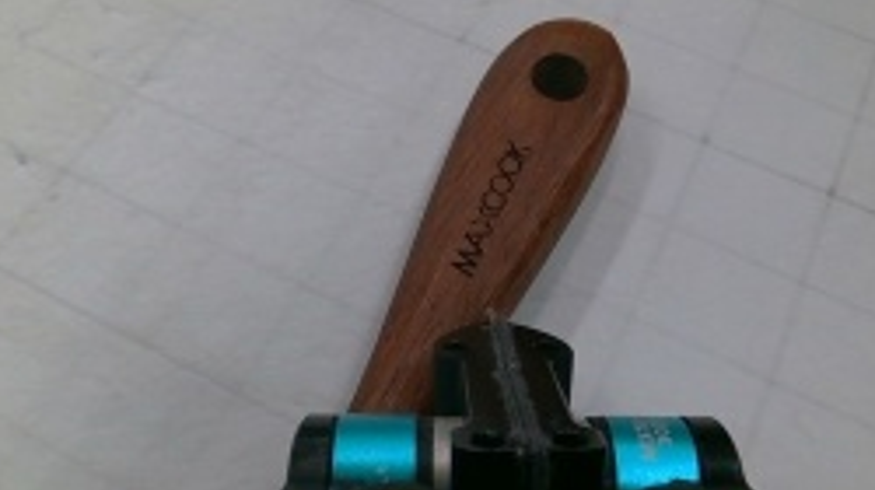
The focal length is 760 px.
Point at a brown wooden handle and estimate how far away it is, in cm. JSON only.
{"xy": [547, 106], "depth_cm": 10.6}
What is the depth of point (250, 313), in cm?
11.9
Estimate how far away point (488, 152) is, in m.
0.10
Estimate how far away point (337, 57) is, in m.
0.14
